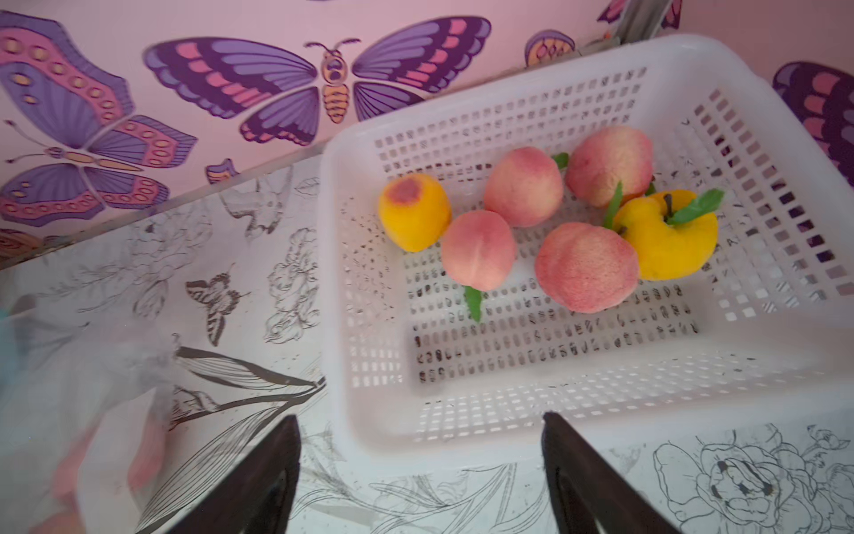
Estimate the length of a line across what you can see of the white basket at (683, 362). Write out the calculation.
Real size ~ 26.9 cm
Edge pixels: (555, 65), (614, 446)
Size in the image = sqrt((614 - 555)**2 + (446 - 65)**2) = 386 px
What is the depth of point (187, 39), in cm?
30.0
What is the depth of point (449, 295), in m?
0.32
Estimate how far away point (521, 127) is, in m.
0.28
